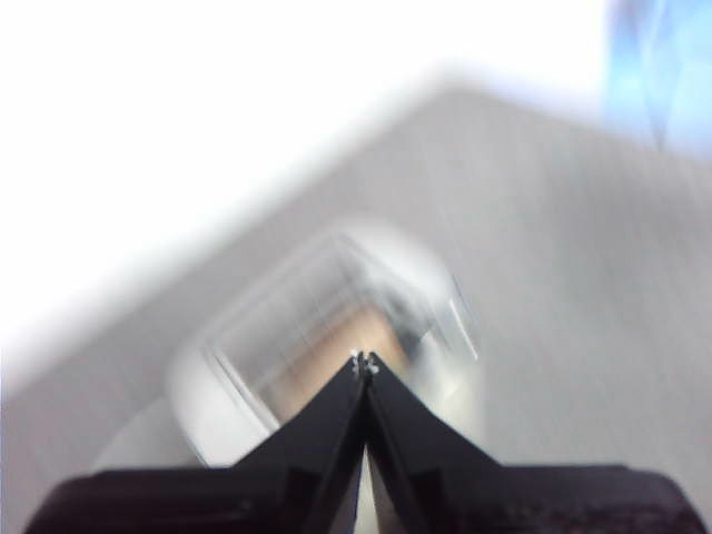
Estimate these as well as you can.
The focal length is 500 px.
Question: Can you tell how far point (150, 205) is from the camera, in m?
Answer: 0.762m

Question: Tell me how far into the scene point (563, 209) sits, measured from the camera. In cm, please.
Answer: 74.9cm

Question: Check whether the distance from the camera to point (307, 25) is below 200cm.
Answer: yep

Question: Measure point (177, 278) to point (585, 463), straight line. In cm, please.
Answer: 59.7cm

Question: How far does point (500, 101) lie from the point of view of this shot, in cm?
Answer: 93.8cm

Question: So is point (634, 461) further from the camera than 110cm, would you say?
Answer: nope

